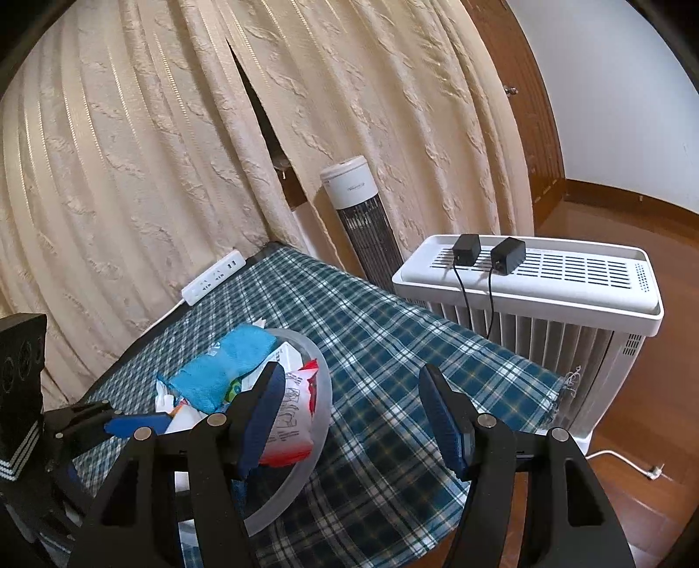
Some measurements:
As the crow flies, the blue-green plaid cloth located at (393,370) to the spot at (561,264) is 0.405 meters.
The blue-green plaid cloth located at (393,370) is at a depth of 0.206 meters.
Seen from the camera, the tower fan located at (358,209) lies at a depth of 0.623 meters.
Between the spot at (538,192) and the white heater located at (546,283), the greater distance from the camera belongs to the spot at (538,192).
Measured from the camera, the spot at (177,246) is 0.569 meters away.
